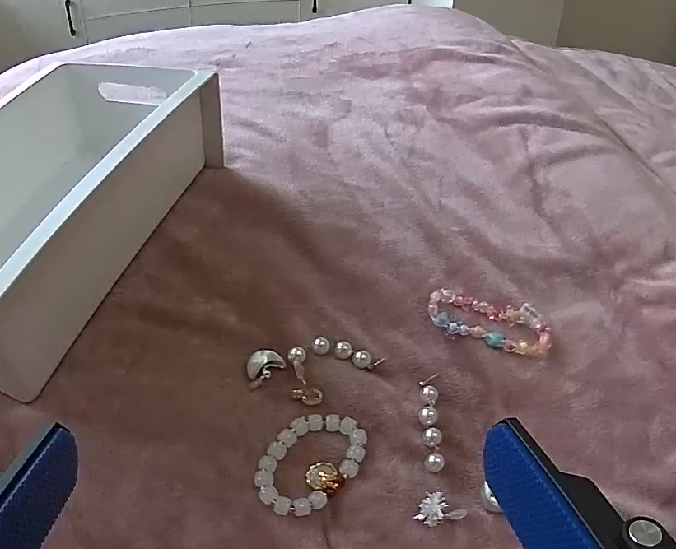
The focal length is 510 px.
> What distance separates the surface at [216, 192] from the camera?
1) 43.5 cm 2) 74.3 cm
1
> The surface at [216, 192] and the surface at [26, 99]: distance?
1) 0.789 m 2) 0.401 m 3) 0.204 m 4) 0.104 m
3
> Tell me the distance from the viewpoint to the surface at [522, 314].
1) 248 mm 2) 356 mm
2
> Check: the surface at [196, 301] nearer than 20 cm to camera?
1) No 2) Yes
1
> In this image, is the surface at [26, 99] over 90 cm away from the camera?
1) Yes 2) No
2
